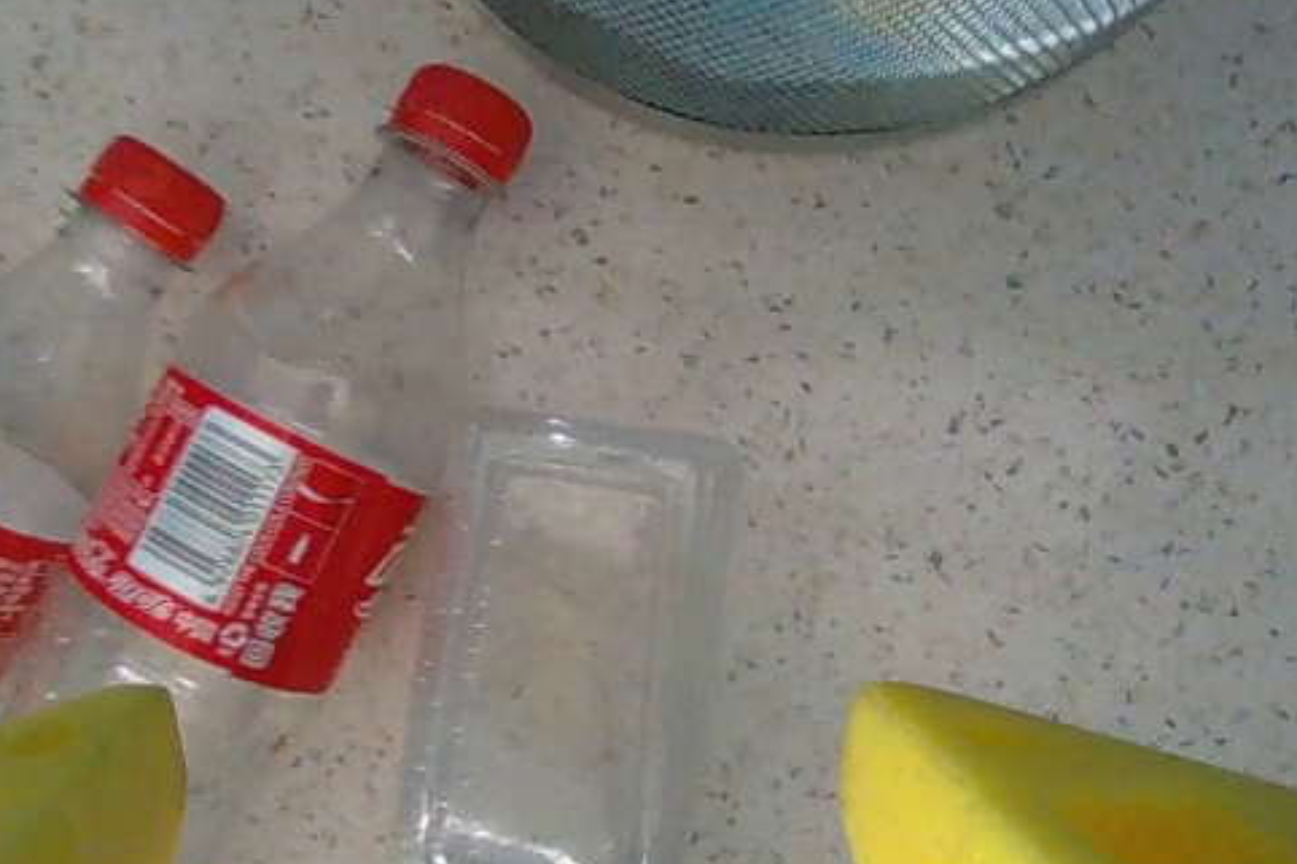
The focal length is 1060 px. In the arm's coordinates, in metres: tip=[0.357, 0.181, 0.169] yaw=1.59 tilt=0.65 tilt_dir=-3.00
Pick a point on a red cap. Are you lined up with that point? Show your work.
Red cap: pixel (133, 187)
Spot straight below the gripper: (561, 630)
Error right in the picture ~ -0.090 m
Error up in the picture ~ 0.093 m
Picture right, in the arm's axes = (cos(yaw), sin(yaw)) = (cos(1.59), sin(1.59)) = (-0.019, 1.000)
Picture up, in the arm's axes = (-sin(yaw), cos(yaw)) = (-1.000, -0.019)
Move = error right * picture right + error up * picture up = -0.090 * (-0.019, 1.000) + 0.093 * (-1.000, -0.019) = (-0.091, -0.092) m
New position = tip + move = (0.357, 0.181) + (-0.091, -0.092) = (0.266, 0.089) m
Length of the move = sqrt((-0.091)**2 + (-0.092)**2) = 0.129 m
Lined up (within 0.02 m)? 0.129 >= 0.02, so no
